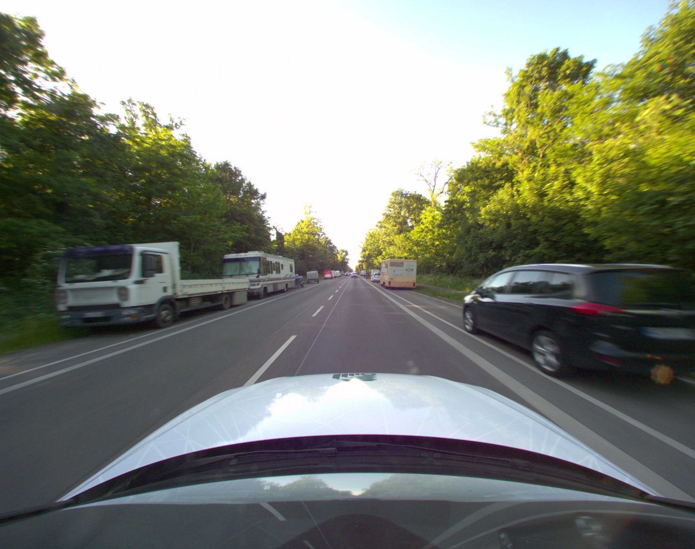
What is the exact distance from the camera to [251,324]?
329 inches

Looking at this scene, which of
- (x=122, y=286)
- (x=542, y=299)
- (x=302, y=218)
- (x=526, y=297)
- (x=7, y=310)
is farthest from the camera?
(x=302, y=218)

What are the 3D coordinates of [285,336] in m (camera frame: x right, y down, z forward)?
(-1.50, 1.48, 6.53)

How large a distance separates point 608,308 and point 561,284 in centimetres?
63

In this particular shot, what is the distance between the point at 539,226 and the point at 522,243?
1.26 m

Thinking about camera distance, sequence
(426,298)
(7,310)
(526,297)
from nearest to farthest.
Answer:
(526,297)
(7,310)
(426,298)

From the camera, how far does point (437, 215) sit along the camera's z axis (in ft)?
113

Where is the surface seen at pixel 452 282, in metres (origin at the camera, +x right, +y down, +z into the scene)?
(9.43, 0.68, 24.14)

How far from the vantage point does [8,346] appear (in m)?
6.66

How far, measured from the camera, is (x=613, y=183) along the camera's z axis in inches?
397

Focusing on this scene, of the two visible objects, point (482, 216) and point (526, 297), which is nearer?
point (526, 297)

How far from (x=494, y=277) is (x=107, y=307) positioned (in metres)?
10.0

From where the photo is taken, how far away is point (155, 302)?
831 centimetres

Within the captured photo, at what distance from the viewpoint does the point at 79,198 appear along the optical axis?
1439cm

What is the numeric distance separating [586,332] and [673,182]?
9.92 metres

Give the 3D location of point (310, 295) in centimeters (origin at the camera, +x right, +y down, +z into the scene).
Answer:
(-252, 144, 1832)

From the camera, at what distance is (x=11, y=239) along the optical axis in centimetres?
1275

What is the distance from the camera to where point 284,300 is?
16117 mm

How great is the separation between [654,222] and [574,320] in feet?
28.4

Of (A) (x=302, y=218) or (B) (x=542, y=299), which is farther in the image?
(A) (x=302, y=218)

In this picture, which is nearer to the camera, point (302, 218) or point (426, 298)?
point (426, 298)

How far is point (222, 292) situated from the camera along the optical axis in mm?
12229

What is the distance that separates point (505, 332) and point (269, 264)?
55.9ft
